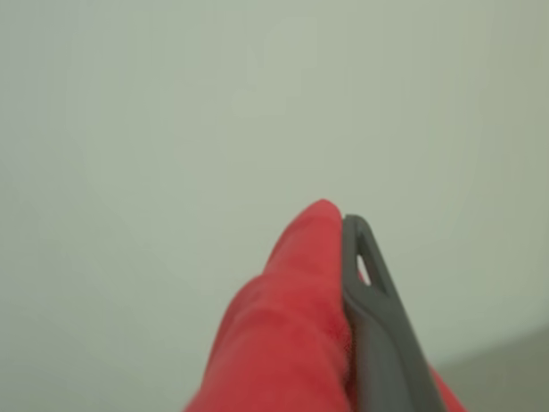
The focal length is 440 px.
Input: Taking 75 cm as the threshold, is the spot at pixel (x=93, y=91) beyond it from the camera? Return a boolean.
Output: false
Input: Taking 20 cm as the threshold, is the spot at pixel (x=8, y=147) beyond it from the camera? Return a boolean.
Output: true
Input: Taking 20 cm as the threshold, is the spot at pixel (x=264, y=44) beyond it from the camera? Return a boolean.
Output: true
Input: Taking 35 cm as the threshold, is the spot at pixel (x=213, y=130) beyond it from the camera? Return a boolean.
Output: true
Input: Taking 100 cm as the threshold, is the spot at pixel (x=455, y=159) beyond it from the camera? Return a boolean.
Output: false
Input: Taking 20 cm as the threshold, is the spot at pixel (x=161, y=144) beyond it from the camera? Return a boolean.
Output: true
